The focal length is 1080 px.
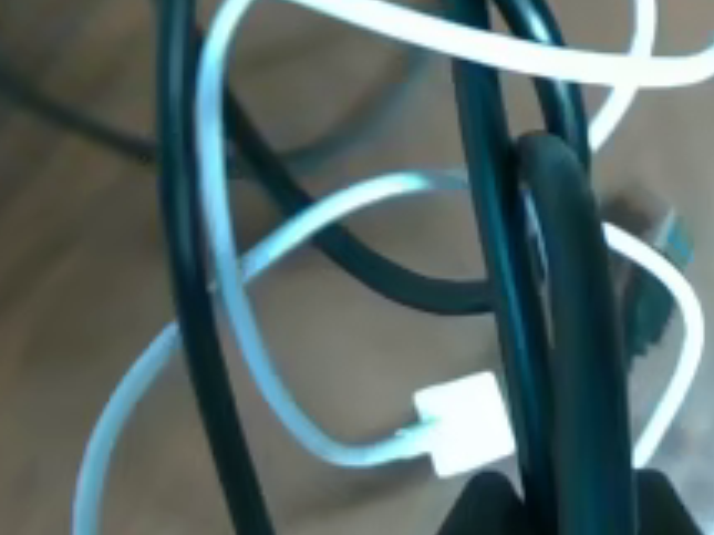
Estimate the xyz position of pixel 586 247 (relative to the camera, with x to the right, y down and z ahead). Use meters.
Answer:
(0.017, -0.001, 0.079)

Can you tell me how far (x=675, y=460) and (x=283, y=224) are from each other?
4.38 inches

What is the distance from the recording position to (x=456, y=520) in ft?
0.273

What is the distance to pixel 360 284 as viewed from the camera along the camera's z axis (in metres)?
0.271

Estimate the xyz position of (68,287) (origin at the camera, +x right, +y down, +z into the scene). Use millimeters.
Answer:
(-68, 4, 281)

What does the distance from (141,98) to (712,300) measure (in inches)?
5.95

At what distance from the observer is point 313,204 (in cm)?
27.4

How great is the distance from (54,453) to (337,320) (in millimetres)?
73

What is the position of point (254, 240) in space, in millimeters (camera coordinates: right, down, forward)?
(-24, -7, 276)

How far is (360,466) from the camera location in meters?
0.269

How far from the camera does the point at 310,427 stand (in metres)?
0.270

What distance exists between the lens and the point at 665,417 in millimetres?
259

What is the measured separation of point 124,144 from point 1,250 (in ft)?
0.126

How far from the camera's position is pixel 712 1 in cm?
26.2

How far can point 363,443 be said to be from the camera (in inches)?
10.60

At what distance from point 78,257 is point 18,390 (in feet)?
0.111

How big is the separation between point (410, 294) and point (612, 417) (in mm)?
196

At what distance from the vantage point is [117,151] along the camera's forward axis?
0.924 ft
